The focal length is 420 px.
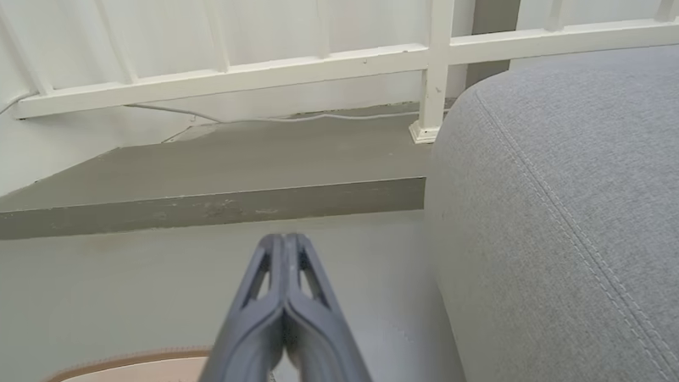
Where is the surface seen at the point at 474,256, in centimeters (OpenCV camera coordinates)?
(11.7, 5.8, 38.6)

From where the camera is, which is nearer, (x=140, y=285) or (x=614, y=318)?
(x=614, y=318)

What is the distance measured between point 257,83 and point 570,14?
1.788ft

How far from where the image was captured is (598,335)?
0.24m

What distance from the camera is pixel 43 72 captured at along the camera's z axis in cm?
76.1

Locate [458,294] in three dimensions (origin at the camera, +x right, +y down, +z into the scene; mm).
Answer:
(116, 103, 429)

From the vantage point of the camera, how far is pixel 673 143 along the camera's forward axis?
31.1 cm

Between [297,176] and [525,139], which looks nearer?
[525,139]

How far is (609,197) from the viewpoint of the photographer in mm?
293

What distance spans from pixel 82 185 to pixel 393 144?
26.01 inches

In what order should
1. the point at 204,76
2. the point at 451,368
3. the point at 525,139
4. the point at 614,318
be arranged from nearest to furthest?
the point at 614,318 < the point at 525,139 < the point at 451,368 < the point at 204,76

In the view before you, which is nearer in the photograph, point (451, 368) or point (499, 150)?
point (499, 150)

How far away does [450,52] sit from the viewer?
78.0 cm

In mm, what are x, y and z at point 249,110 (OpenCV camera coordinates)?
(-223, -201, 1027)

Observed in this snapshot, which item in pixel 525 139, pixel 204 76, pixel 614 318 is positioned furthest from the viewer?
pixel 204 76

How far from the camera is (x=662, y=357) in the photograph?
0.22 meters

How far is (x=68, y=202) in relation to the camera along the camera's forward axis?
764 millimetres

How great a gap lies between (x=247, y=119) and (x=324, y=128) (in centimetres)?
20.8

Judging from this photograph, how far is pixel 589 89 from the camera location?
39.4 centimetres

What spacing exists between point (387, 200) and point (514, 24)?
0.49 metres

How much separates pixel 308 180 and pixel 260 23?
1.414 ft

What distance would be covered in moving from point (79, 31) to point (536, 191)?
903 mm

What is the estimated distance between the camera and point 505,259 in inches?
13.00
